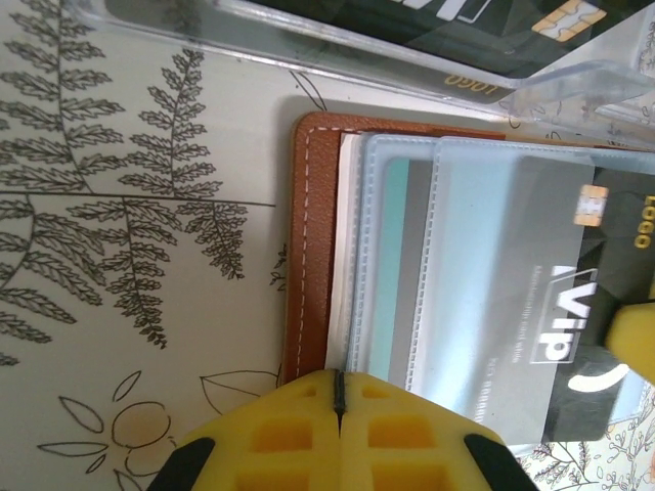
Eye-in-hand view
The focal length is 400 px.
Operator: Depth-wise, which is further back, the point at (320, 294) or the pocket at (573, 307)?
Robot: the pocket at (573, 307)
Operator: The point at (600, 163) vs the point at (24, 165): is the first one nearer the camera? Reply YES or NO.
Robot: NO
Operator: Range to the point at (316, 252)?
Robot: around 0.083m
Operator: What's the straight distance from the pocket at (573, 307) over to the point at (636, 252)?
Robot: around 0.024m
